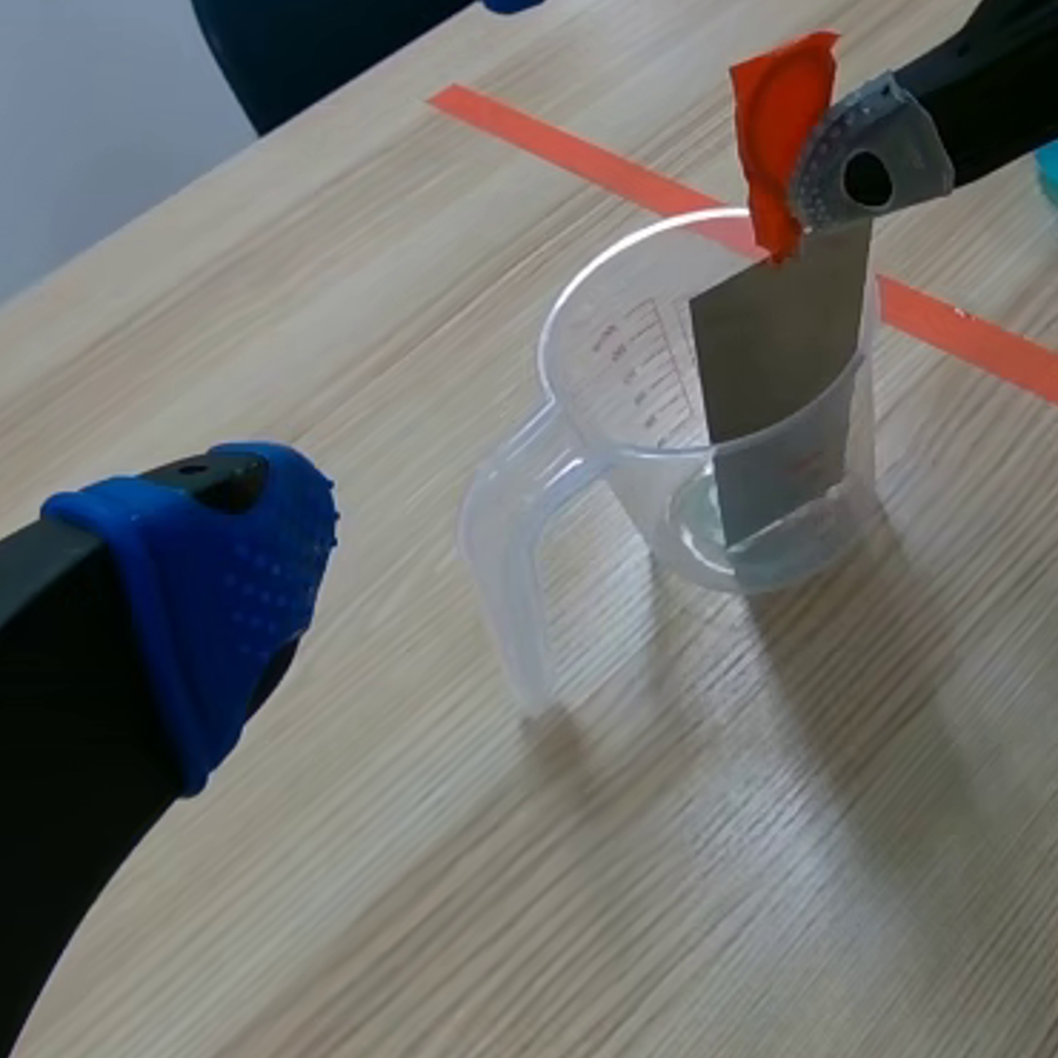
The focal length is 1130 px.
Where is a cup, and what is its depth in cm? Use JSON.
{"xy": [656, 493], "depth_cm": 30.5}
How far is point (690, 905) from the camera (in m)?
0.292
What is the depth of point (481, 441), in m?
0.418
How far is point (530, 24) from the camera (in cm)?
62.4
